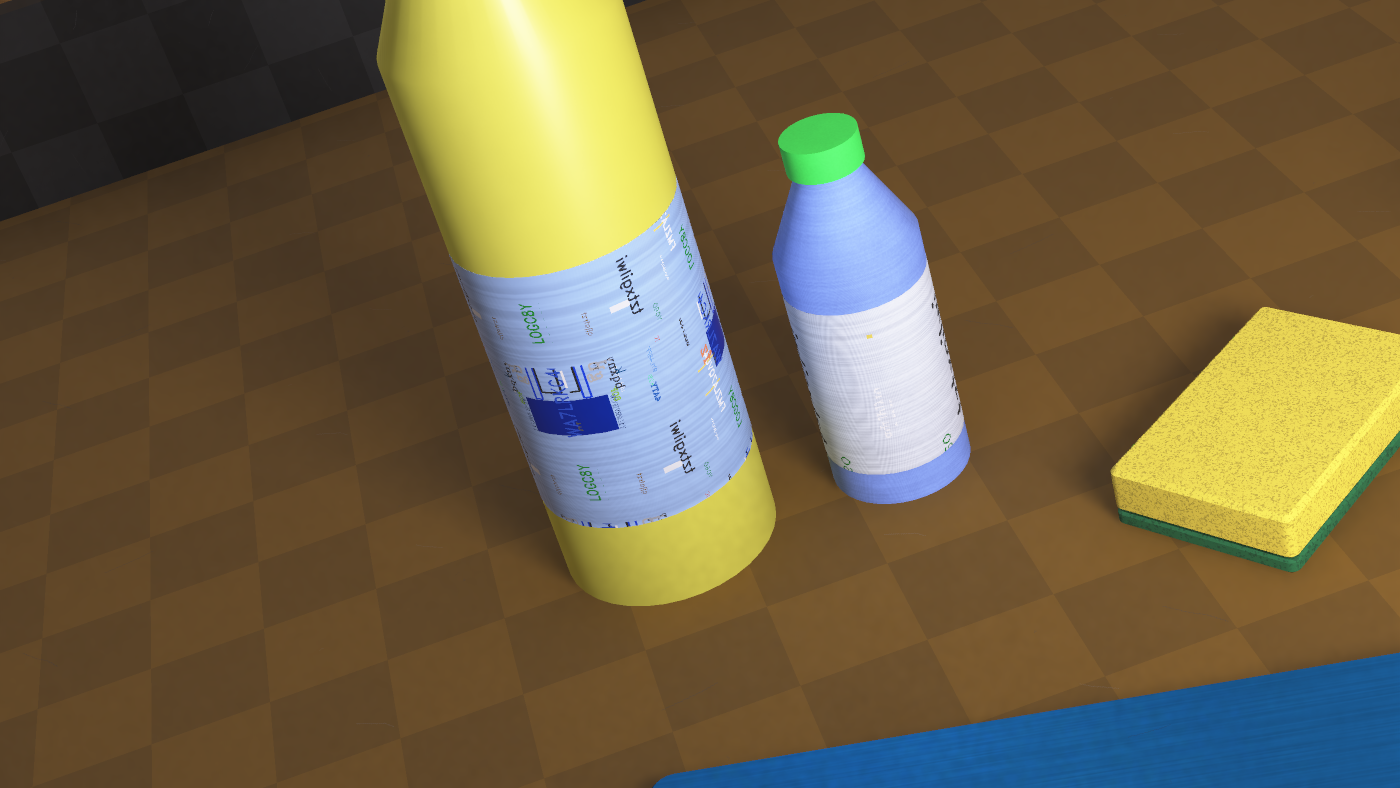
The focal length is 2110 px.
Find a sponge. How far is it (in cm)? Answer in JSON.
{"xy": [1268, 440], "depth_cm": 77.1}
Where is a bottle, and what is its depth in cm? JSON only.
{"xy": [865, 320], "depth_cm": 79.1}
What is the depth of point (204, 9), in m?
1.258
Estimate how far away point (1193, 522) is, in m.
0.766
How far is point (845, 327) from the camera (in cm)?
79.3
